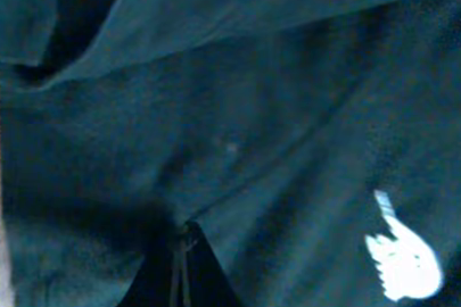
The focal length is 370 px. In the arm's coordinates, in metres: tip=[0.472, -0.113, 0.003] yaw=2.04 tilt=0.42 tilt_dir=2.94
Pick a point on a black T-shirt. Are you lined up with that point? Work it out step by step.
Black T-shirt: pixel (265, 65)
Where the gripper would land: (170, 222)
Offset right in the image: about 0.030 m
Offset up in the image: about 0.045 m
Image right, in the arm's axes = (cos(yaw), sin(yaw)) = (cos(2.04), sin(2.04)) = (-0.452, 0.892)
Image up, in the arm's axes = (-sin(yaw), cos(yaw)) = (-0.892, -0.452)
Move = offset right * image right + offset up * image up = 0.030 * (-0.452, 0.892) + 0.045 * (-0.892, -0.452) = (-0.054, 0.006) m
New position = tip + move = (0.472, -0.113) + (-0.054, 0.006) = (0.418, -0.107) m
Distance to move = sqrt((-0.054)^2 + 0.006^2) = 0.054 m
Lined up (within 0.02 m)? 0.054 >= 0.02, so no
